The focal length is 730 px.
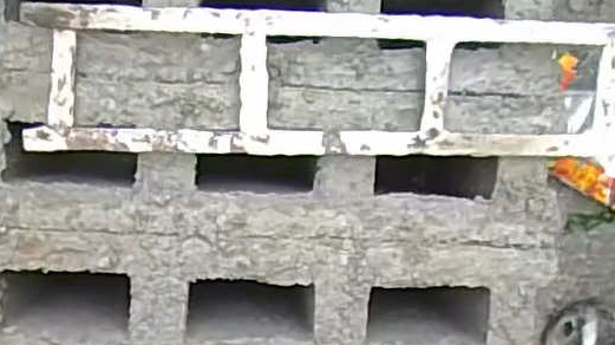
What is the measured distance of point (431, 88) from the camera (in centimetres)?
45.8

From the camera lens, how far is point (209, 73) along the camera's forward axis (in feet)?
1.496

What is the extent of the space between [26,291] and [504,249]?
1.063 ft

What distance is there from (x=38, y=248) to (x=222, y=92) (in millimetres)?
148

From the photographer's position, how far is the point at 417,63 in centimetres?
46.8

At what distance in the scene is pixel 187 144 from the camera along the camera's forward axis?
44.5cm

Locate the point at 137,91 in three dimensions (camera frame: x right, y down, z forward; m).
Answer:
(-0.105, -0.050, 0.452)

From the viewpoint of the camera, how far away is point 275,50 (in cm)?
45.8

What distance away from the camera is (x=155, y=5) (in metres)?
0.449

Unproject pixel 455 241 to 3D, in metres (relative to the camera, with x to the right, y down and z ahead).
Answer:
(0.097, 0.045, 0.481)

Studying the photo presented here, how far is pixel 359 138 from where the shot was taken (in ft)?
1.502

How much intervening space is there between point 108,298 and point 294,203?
6.18 inches

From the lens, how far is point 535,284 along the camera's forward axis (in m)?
0.487

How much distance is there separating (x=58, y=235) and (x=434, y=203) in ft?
0.788

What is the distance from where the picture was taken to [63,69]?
437 millimetres

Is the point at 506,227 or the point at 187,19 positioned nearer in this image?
the point at 187,19

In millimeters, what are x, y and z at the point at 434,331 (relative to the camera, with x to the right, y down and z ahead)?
(92, 115, 530)

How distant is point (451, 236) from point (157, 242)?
190 millimetres

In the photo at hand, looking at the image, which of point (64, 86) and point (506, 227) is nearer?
point (64, 86)

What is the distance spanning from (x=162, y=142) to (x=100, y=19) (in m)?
0.081

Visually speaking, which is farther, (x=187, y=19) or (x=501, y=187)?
(x=501, y=187)
